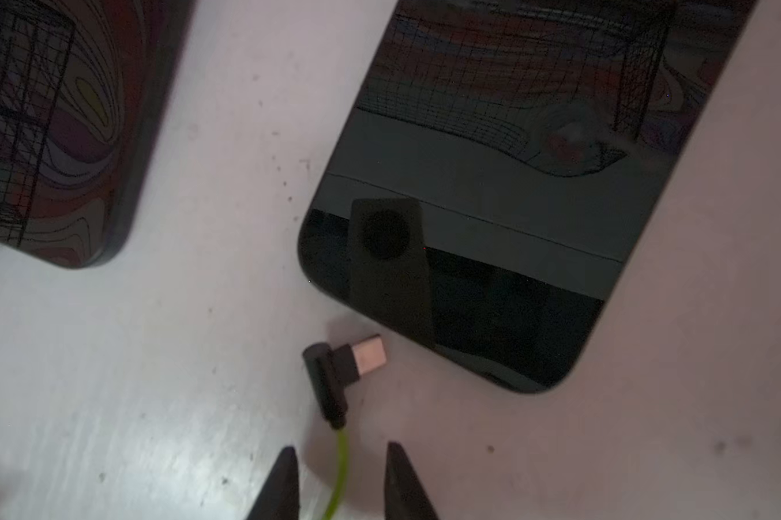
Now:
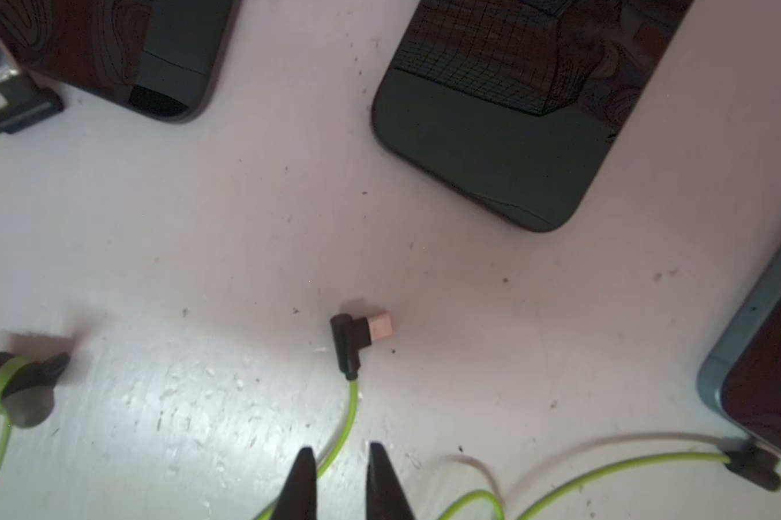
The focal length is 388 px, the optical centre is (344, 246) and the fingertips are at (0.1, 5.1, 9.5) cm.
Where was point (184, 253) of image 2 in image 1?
[100, 409]
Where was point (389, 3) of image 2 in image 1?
[321, 119]
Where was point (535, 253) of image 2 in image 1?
[530, 414]
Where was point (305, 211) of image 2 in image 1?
[232, 360]
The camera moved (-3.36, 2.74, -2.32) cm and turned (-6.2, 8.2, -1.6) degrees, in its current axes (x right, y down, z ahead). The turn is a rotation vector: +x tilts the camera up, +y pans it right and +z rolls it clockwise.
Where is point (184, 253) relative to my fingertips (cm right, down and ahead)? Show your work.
Same point in image 1: (100, 409)
Lens distortion: small
With the camera's turn undone = (100, 409) rotated by (6.2, -8.2, 1.6) degrees = (22, 368)
Disparity in x = 22 − 184 = -162 px
Pixels from centre = 22 − 344 = -322 px
Depth = (focal length × move right − pixels from centre × move ahead) / disparity = (388 × (-3.36) − (-322) × (-2.32)) / (-162) = (-1303.68 − 747.04) / (-162) = -2050.72 / (-162) = 12.7 cm
Right of the camera = (x − centre x) × depth / focal length = (184 − 344) × 12.7 / 388 = -5.2 cm
Down from the camera = (y − centre y) × depth / focal length = (253 − 246) × 12.7 / 388 = 0.2 cm
Offset = (right, down, depth) − fingertips = (-5.2, 0.2, 12.7) − (0.1, 5.1, 9.5) = (-5.3, -4.9, 3.2) cm
Would closing now pinch that exact spot? no
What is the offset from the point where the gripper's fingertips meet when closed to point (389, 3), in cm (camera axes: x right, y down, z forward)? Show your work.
Same point in image 1: (321, 119)
Lens distortion: small
With the camera's turn undone = (321, 119) rotated by (6.2, -8.2, 1.6) degrees = (267, 66)
Disparity in x = 267 − 389 = -122 px
Pixels from centre = 267 − 344 = -77 px
Depth = (focal length × move right − pixels from centre × move ahead) / disparity = (388 × (-3.36) − (-77) × (-2.32)) / (-122) = (-1303.68 − 178.64) / (-122) = -1482.32 / (-122) = 12.2 cm
Right of the camera ≈ 1.4 cm
Down from the camera ≈ -7.2 cm
Offset = (right, down, depth) − fingertips = (1.4, -7.2, 12.2) − (0.1, 5.1, 9.5) = (1.3, -12.3, 2.7) cm
Would closing now pinch that exact spot? no
